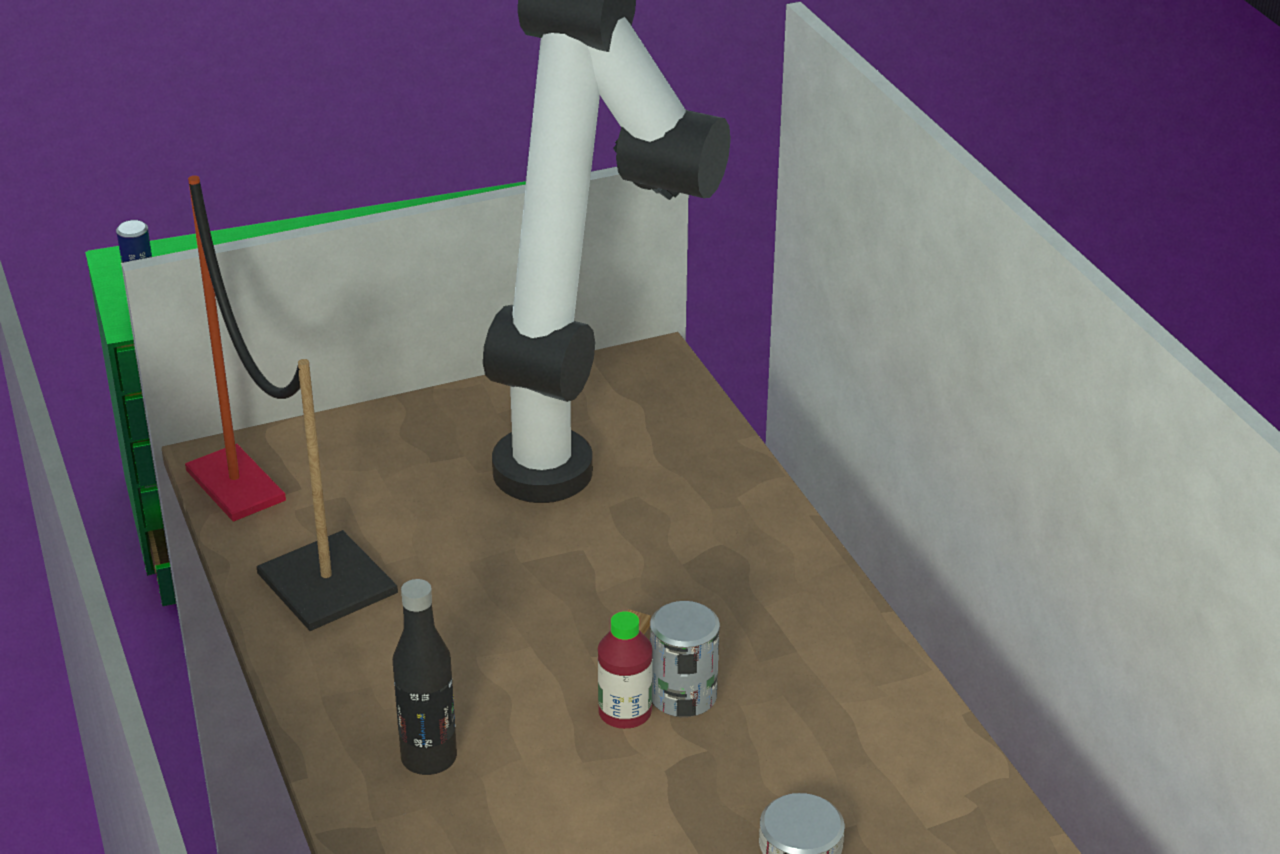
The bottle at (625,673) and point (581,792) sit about 13 centimeters from each other.
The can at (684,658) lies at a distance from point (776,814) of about 20 centimeters.
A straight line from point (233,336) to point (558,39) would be 51 centimeters long.
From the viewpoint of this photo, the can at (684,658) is 225 centimeters away.
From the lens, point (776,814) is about 214 centimeters away.
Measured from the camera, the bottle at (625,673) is 224 centimeters away.
